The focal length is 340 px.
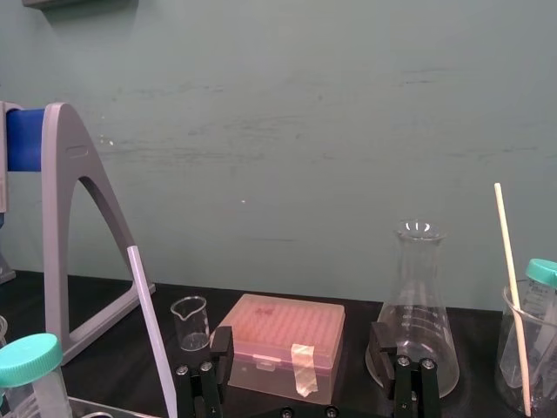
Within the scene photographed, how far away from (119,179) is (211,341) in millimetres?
581

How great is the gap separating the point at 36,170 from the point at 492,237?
2.366 feet

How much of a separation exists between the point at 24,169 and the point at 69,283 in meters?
0.25

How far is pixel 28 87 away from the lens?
821 millimetres

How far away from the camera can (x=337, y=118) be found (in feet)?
2.12

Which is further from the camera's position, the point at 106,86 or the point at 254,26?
the point at 106,86

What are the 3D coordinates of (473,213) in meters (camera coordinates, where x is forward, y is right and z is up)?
(0.633, 0.355, 0.001)

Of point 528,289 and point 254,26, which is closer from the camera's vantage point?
point 528,289

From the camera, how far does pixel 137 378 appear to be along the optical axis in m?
0.35

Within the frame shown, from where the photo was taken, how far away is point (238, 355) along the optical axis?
12.37 inches

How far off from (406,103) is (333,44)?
0.547ft

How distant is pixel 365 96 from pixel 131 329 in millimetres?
531

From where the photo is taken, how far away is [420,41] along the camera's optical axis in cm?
57.1

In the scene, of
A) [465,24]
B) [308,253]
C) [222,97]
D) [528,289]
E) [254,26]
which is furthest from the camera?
[308,253]

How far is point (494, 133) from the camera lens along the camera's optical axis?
1.912 feet

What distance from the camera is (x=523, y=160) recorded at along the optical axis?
58.3 centimetres

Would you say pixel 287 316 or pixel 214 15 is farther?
pixel 214 15

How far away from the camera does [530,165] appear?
583 mm

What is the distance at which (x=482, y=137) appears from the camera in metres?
0.59

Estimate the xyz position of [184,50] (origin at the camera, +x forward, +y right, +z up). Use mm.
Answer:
(686, -196, 332)

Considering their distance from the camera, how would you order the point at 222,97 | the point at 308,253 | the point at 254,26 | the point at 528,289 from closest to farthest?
the point at 528,289
the point at 254,26
the point at 222,97
the point at 308,253

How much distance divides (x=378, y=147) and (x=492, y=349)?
393 mm

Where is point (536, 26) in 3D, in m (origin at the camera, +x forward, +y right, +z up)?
(0.524, 0.392, 0.290)
